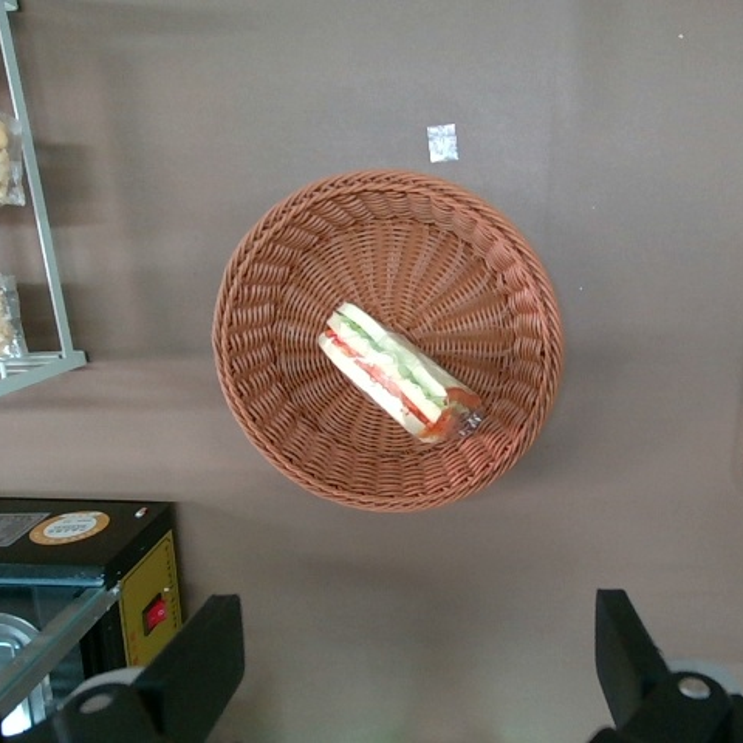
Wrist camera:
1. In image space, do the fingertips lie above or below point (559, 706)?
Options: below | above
above
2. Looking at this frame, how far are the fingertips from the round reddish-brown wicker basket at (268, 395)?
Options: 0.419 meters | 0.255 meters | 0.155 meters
0.419 meters
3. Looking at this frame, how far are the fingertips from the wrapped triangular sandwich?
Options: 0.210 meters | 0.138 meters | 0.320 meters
0.320 meters
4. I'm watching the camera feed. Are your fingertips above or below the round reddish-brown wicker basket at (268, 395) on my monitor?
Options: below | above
below
